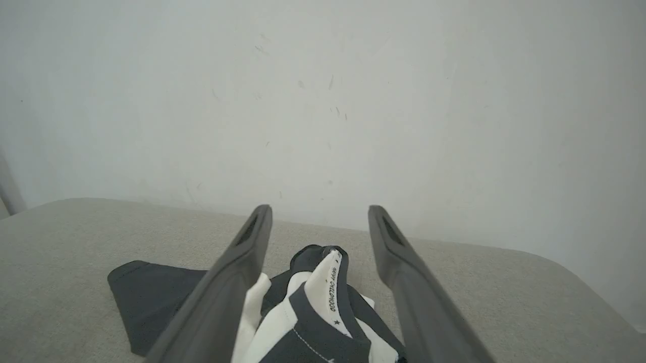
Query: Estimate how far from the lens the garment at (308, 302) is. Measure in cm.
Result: 18.8 cm
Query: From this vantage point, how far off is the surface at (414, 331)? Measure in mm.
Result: 63 mm
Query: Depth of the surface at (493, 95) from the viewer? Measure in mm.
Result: 463 mm
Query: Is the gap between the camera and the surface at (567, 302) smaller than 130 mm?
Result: no
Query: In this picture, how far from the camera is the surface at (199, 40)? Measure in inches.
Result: 20.6 in
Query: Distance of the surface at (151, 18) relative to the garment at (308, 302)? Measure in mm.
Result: 668 mm
